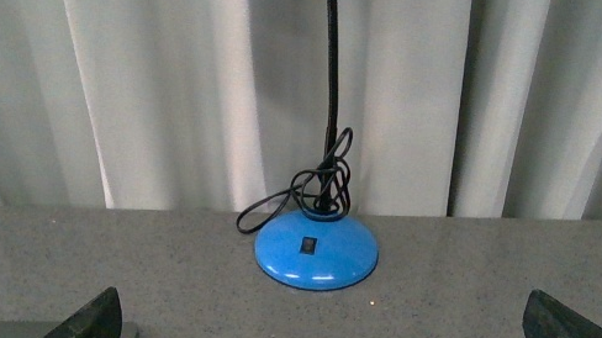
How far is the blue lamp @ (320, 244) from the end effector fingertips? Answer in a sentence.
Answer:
Measured at the fingertips, my distance to the blue lamp @ (320, 244) is 43.0 cm.
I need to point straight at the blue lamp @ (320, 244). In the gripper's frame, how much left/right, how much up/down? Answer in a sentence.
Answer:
To center the blue lamp @ (320, 244) on the tool axis, the gripper moves 4.1 cm to the right and 24.3 cm down.
